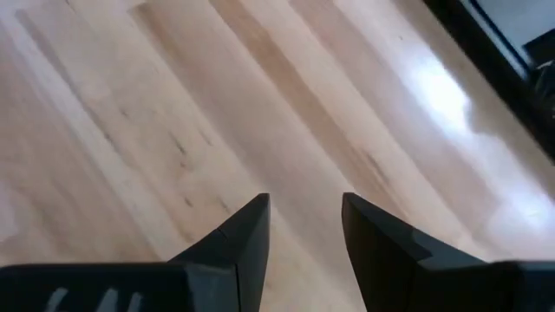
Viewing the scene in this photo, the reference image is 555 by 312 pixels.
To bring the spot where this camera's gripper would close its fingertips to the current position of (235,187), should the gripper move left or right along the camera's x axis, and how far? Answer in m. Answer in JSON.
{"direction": "left", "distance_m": 0.035}

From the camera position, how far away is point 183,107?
6.01 inches

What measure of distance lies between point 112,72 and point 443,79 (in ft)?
0.71

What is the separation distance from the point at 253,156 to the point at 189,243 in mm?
56

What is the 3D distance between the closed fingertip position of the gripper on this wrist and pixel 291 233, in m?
0.05

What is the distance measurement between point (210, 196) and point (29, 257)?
8.0 centimetres

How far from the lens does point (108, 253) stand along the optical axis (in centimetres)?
12.9

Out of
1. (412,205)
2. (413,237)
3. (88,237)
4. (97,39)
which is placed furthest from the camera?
(412,205)

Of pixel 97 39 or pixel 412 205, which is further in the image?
pixel 412 205

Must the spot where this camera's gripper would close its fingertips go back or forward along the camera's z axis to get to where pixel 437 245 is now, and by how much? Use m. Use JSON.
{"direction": "back", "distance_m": 0.043}

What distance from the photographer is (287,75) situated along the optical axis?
17.3 centimetres

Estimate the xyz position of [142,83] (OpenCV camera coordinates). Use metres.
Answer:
(-0.075, -0.039, 0.150)

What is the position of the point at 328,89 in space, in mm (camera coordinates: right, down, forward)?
(30, -42, 179)

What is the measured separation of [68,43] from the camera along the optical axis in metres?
0.14

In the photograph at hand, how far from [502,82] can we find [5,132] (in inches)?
12.62

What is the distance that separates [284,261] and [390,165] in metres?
0.09

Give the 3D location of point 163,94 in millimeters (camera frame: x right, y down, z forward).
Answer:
(-64, -33, 152)

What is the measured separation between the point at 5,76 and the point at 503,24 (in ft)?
1.11

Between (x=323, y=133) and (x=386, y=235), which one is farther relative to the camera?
(x=323, y=133)

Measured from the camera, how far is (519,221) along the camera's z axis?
195 millimetres

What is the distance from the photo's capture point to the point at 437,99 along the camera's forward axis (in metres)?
0.20

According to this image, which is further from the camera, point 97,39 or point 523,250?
point 523,250

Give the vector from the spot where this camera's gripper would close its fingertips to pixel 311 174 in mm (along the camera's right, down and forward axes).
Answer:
(7, -8, 54)

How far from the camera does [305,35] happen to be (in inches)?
7.22

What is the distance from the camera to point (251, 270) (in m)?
0.07

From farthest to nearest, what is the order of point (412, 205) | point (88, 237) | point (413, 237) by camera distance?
1. point (412, 205)
2. point (88, 237)
3. point (413, 237)

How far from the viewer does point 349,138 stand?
0.574 feet
